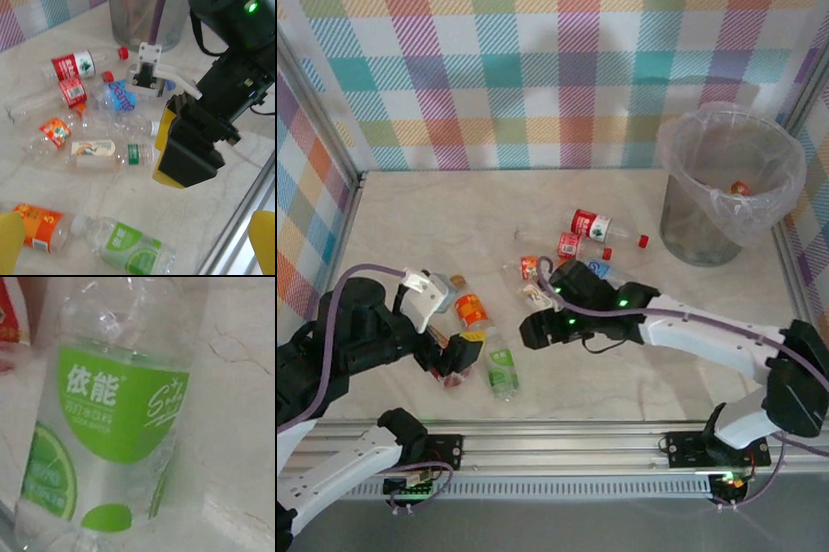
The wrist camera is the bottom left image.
Estimate the true distance between the spot at pixel (x=26, y=434) and the spot at pixel (x=18, y=319).
(a) 0.03 m
(b) 0.08 m
(c) 0.04 m
(d) 0.01 m
Answer:
(b) 0.08 m
Could you check if the spot at pixel (x=248, y=490) is closer to the camera than 0.1 m?
(a) No
(b) Yes
Answer:
(a) No
How far does the spot at pixel (x=67, y=481) lie from the point of view of this shot?
(a) 0.22 m
(b) 0.65 m
(c) 0.13 m
(d) 0.38 m
Answer:
(a) 0.22 m
How far is the spot at pixel (x=114, y=391) from where the picture was taken?
(a) 0.21 m
(b) 0.29 m
Answer:
(a) 0.21 m
Camera distance of the spot at pixel (x=26, y=434)?
(a) 0.20 m
(b) 0.31 m
Answer:
(b) 0.31 m
Along the viewing direction, how far away is the spot at pixel (x=18, y=319)?
(a) 0.26 m
(b) 0.16 m
Answer:
(a) 0.26 m
camera to the spot at pixel (x=63, y=539) distance pls
(a) 0.08 m
(b) 0.14 m
(c) 0.22 m
Answer:
(c) 0.22 m
